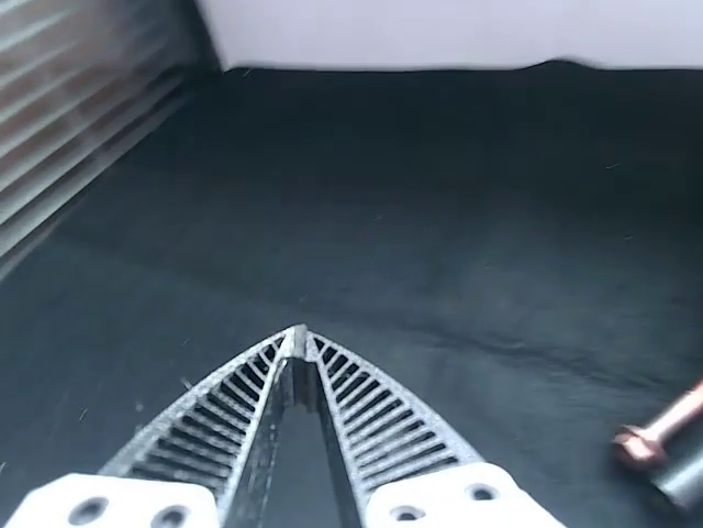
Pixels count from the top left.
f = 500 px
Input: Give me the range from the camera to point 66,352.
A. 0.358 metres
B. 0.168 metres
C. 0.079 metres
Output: A
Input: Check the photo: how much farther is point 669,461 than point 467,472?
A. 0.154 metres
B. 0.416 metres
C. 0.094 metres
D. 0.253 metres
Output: A
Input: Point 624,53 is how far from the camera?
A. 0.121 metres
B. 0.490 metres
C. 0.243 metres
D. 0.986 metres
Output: B
